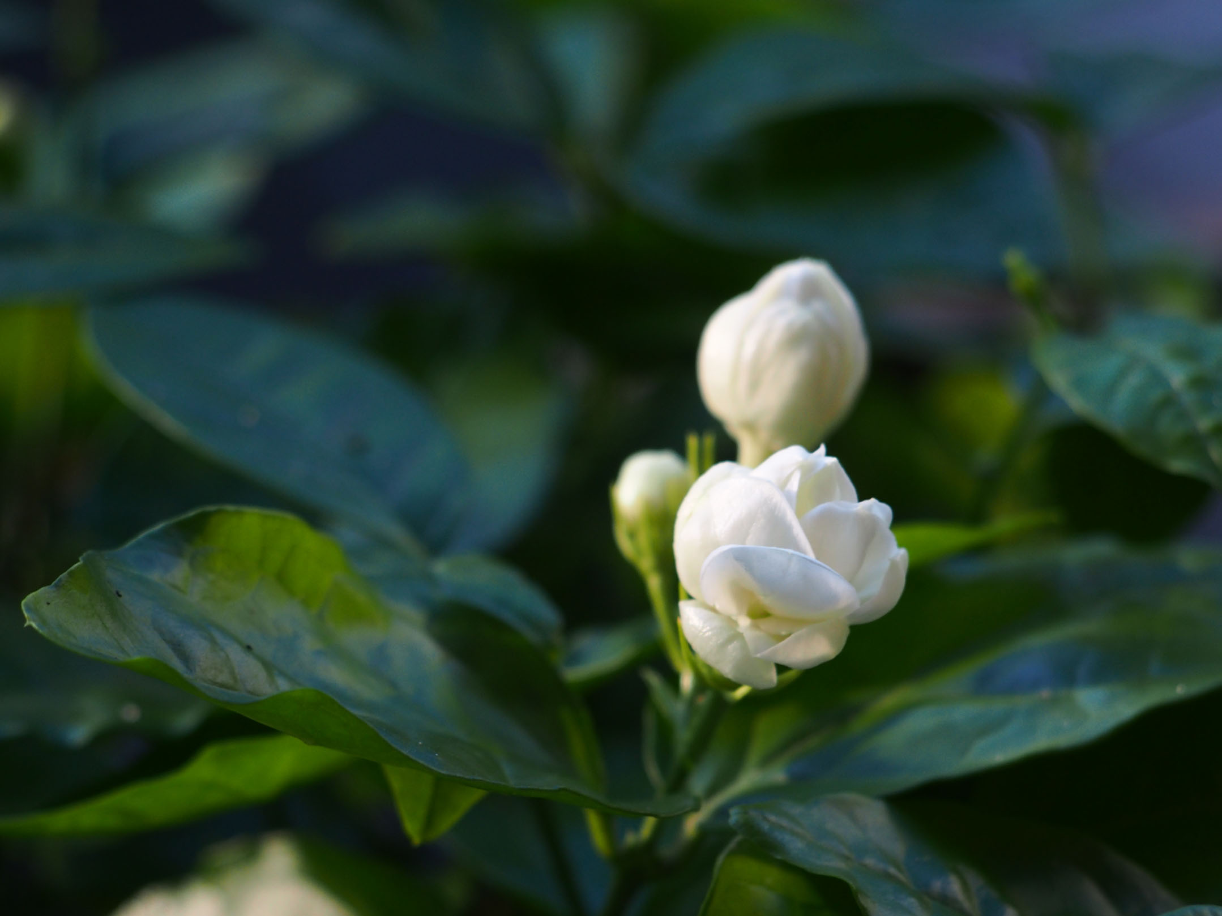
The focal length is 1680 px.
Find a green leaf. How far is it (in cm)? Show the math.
Pixel: (333, 655)
Endpoints: (73, 567), (689, 801)
Size in the image = √((689 − 73)² + (801 − 567)²) = 659 px
True size ≈ 7.4 cm
Distance from the camera = focal length × true size / size in the image = 1680 × 7.4 / 659 = 18.9 cm
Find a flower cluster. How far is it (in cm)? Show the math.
Pixel: (774, 509)
Endpoints: (748, 685), (792, 264)
Size in the image = √((792 − 748)² + (685 − 264)²) = 423 px
True size ≈ 4.5 cm
Distance from the camera = focal length × true size / size in the image = 1680 × 4.5 / 423 = 17.9 cm
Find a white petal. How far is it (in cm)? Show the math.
Pixel: (774, 584)
Endpoints: (700, 574), (855, 595)
Size in the image = √((855 − 700)² + (595 − 574)²) = 156 px
True size ≈ 1.6 cm
Distance from the camera = focal length × true size / size in the image = 1680 × 1.6 / 156 = 17.2 cm
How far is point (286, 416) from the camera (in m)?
0.262
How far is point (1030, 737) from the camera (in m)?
0.196
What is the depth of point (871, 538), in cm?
17.4
